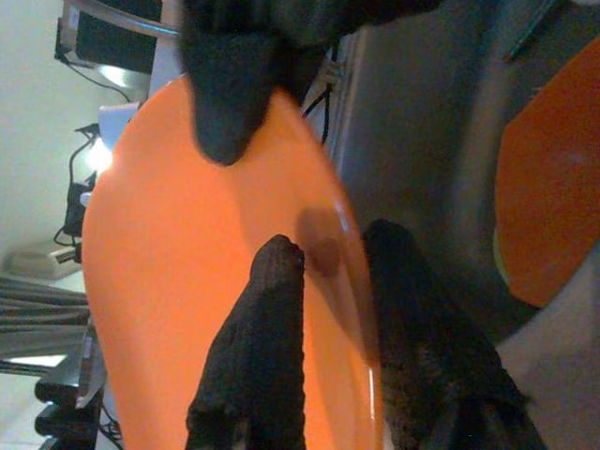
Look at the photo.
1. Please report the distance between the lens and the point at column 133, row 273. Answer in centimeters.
20.7 cm
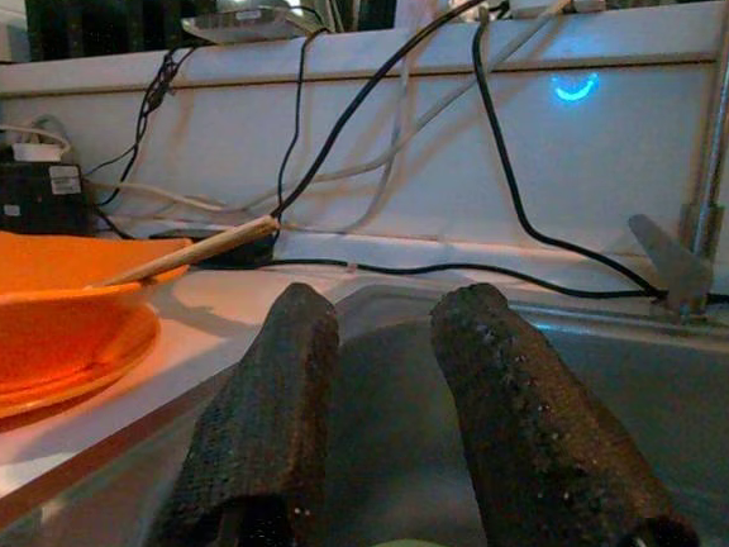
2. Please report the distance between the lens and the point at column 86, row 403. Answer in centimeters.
25.9 cm
